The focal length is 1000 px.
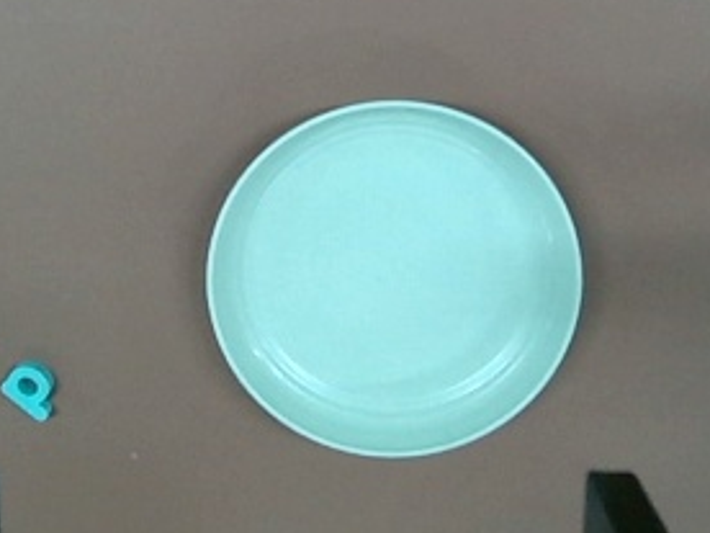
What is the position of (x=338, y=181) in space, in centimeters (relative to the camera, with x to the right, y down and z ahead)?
(-0.9, -4.7, 53.6)

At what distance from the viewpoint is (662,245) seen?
0.550 meters

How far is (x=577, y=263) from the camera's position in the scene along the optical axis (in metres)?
0.530

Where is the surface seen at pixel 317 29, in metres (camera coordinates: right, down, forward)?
(-0.020, -0.125, 0.515)

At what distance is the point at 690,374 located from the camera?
574 mm

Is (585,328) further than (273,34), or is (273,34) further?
(585,328)

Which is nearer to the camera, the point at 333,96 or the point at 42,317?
the point at 333,96

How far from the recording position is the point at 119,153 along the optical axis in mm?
538

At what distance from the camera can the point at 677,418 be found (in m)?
0.582

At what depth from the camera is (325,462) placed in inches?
23.45

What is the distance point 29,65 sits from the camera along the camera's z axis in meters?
0.524

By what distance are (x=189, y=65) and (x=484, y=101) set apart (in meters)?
0.159

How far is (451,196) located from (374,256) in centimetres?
5.3

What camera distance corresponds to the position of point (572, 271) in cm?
53.3

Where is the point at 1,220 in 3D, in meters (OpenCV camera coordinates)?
(-0.195, -0.026, 0.552)

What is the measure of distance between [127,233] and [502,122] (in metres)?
0.214

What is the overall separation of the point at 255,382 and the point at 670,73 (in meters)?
0.278

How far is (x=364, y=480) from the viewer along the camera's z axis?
1.965 feet

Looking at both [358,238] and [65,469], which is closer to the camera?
[358,238]

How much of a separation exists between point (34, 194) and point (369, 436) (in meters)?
0.228
